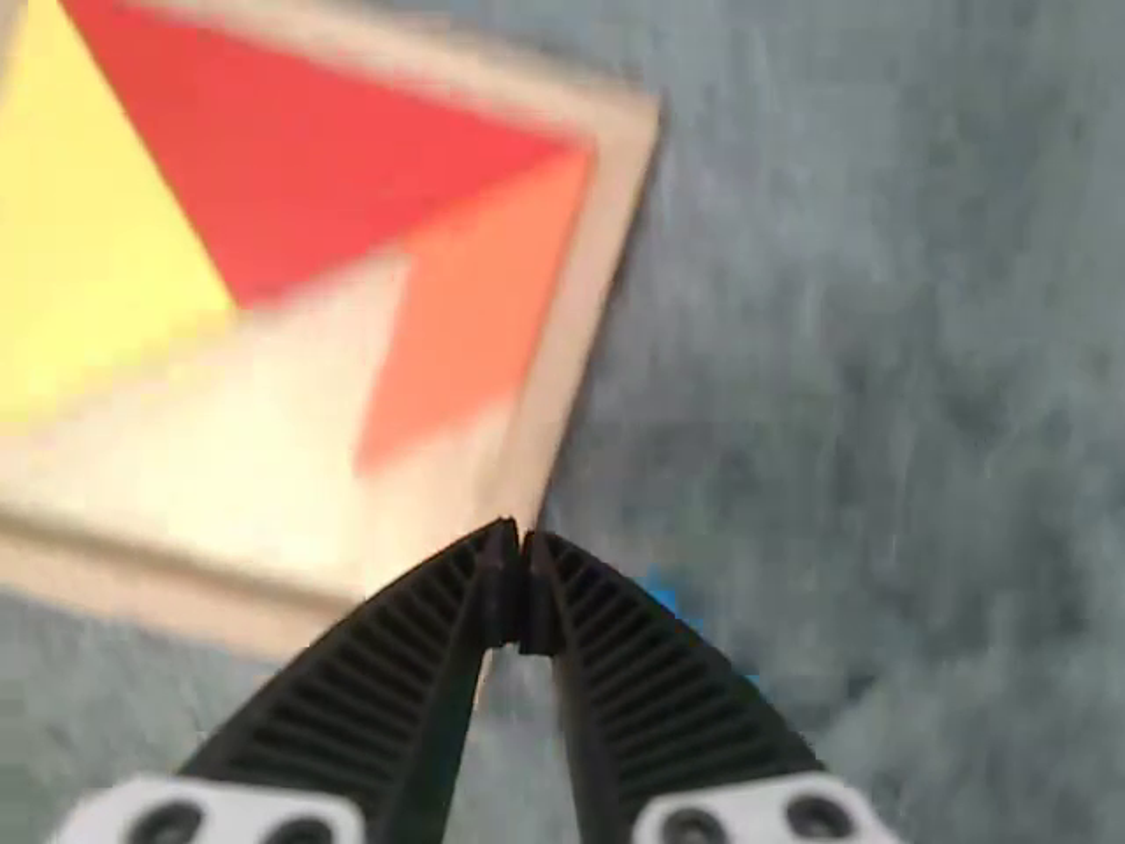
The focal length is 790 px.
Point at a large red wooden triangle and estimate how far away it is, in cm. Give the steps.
Pixel: (299, 162)
Edges: (243, 305), (319, 63)
Apparent size = √((319 − 243)² + (305 − 63)²) = 254 px
Physical size ≈ 4.4 cm
Depth = focal length × physical size ÷ apparent size = 790 × 4.4 ÷ 254 = 13.7 cm
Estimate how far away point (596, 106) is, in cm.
14.3
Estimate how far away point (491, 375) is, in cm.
14.6
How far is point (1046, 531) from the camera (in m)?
0.16
